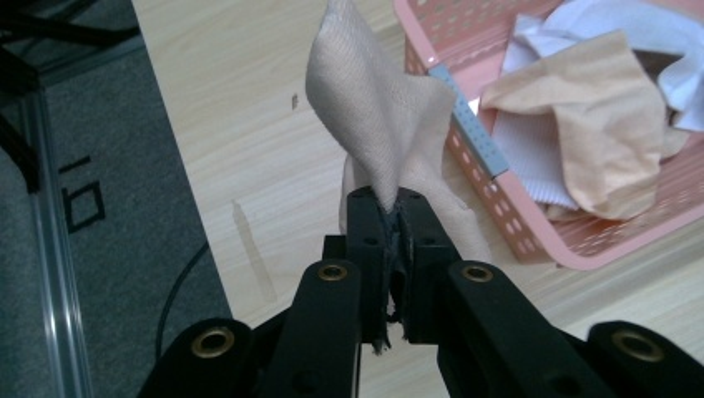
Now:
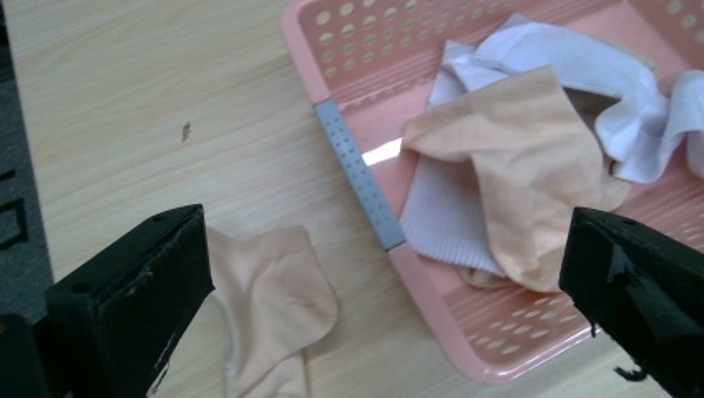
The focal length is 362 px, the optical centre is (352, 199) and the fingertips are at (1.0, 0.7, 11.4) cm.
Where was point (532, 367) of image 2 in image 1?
[613, 258]
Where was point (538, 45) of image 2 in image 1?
[604, 13]
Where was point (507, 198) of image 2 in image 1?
[583, 141]
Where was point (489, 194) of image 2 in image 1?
[567, 138]
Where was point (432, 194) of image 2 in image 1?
[509, 146]
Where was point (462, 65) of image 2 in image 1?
[533, 35]
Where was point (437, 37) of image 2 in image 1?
[508, 12]
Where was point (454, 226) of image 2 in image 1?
[530, 171]
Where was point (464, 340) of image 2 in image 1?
[560, 241]
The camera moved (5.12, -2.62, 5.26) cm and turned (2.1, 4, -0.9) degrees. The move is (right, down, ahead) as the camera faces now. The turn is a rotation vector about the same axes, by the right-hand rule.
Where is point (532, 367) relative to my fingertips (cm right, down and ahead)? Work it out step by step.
In image 1: (613, 258)
Lens distortion: small
Corrected for the turn = (613, 258) rotated by (-2.1, -4, 0.9) degrees = (577, 272)
Shift in y = 272 - 367 = -95 px
Pixels from centre = 272 - 199 = 73 px
Depth = (focal length * move down - pixels from centre * move ahead) / shift = (362 * (-2.62) - 73 * 5.26) / (-95) = (-948.44 - 383.98) / (-95) = -1332.42 / (-95) = 14.0 cm
Right of the camera = (x - centre x) * depth / focal length = (532 - 352) * 14.0 / 362 = 7.0 cm
Down from the camera = (y - centre y) * depth / focal length = (367 - 199) * 14.0 / 362 = 6.5 cm
Offset = (right, down, depth) - fingertips = (7.0, 6.5, 14.0) - (1.0, 0.7, 11.4) = (6.0, 5.8, 2.6) cm
Between the fingers? no
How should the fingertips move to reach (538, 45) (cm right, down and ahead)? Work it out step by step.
In image 1: (604, 13)
Lens distortion: small
Corrected for the turn = (604, 13) rotated by (-2.1, -4, 0.9) degrees = (567, 41)
Shift in x = 567 - 538 = 29 px
Pixels from centre = 567 - 352 = 215 px
Depth = (focal length * move right - pixels from centre * move ahead) / shift = (362 * 5.12 - 215 * 5.26) / 29 = (1853.44 - 1130.9) / 29 = 722.54 / 29 = 24.9 cm
Right of the camera: about 13.0 cm
Down from the camera: about -10.7 cm
Offset = (right, down, depth) - fingertips = (13.0, -10.7, 24.9) - (1.0, 0.7, 11.4) = (12.0, -11.4, 13.5) cm
Between the fingers? no
